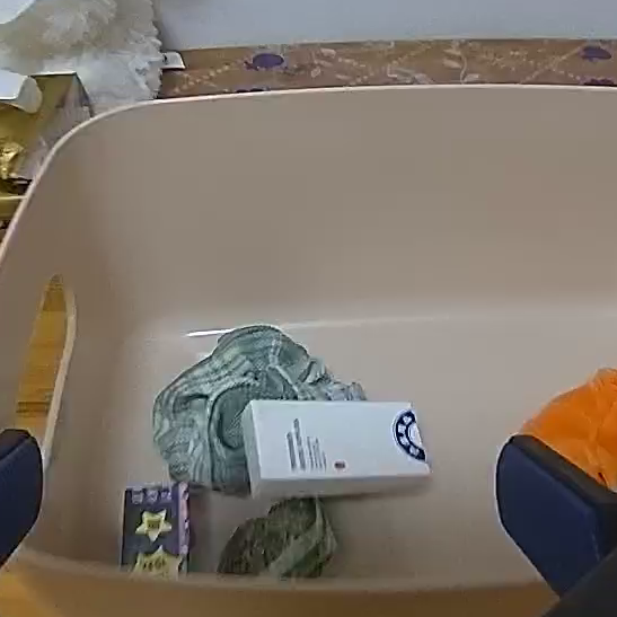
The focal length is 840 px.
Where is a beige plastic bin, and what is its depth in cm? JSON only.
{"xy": [384, 174], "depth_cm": 32.7}
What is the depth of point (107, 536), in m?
0.286
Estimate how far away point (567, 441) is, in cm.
29.0
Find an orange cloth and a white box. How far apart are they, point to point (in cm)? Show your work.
Orange cloth: at (592, 422), depth ~ 29.2 cm
White box: at (338, 450), depth ~ 25.8 cm
Gap in the image plane ~ 9.8 cm
Depth gap = 29.2 - 25.8 = 3.4 cm
Total distance = sqrt(gap in the image plane**2 + depth gap**2) = sqrt(9.8**2 + 3.4**2) = 10.4 cm
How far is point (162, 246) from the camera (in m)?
0.340
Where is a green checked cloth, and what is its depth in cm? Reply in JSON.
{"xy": [236, 399], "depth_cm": 27.7}
